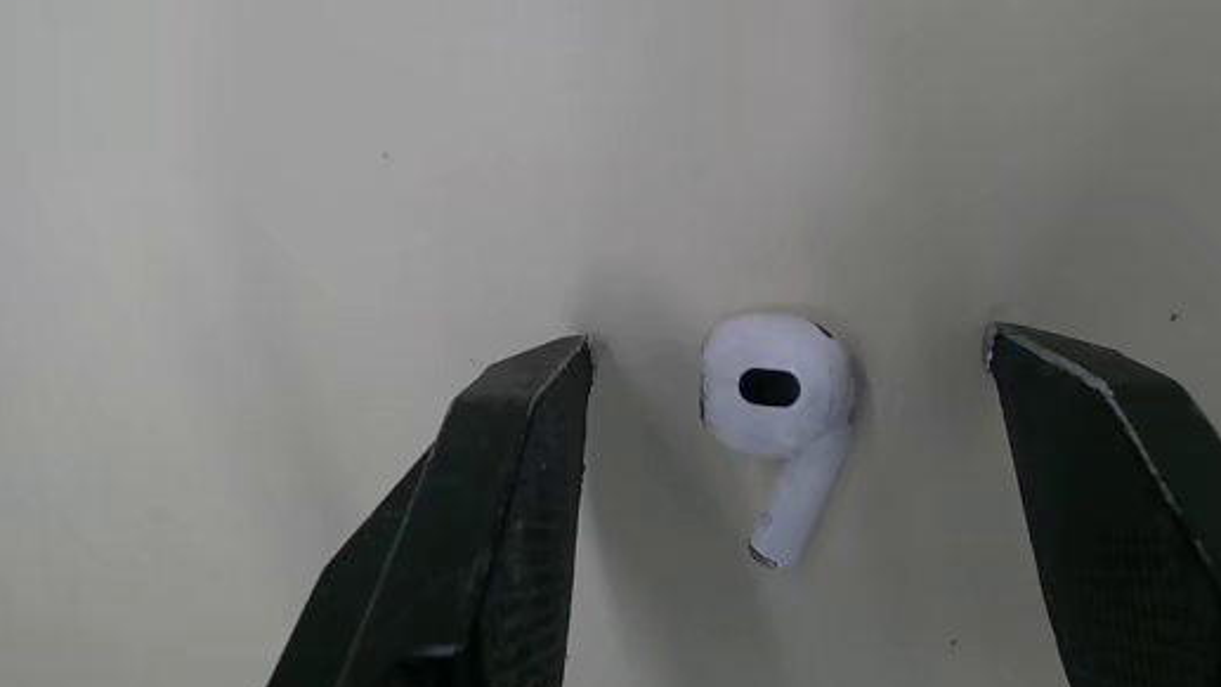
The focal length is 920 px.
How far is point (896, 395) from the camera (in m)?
0.101
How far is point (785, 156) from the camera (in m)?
0.096
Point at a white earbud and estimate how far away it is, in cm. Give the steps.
Position in the image: (775, 388)
Endpoints: (721, 440), (849, 440)
Size in the image = 849 - 721 = 128 px
Actual size ≈ 1.4 cm
Depth = focal length · actual size / size in the image = 920 · 1.4 / 128 = 10.1 cm
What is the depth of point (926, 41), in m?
0.092
